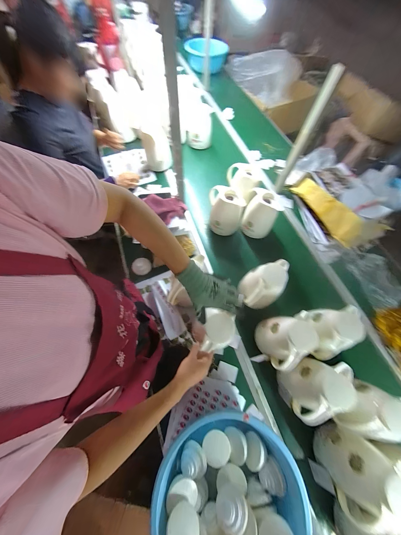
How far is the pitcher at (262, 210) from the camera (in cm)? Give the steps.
Edges: (271, 191), (252, 238)
Physical size ≈ 24.0 cm
Size in pixels = √((271 - 252)² + (238 - 191)²) = 51 px
Focal length ≈ 180 px
Distance = focal length · physical size / size in pixels = 180 · 24.0 / 51 = 84.7 cm
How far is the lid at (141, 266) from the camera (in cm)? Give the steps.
Edges: (131, 266), (152, 266)
Physical size ≈ 9.2 cm
Size in pixels = 152 - 131 = 21 px
Distance = focal length · physical size / size in pixels = 180 · 9.2 / 21 = 78.9 cm
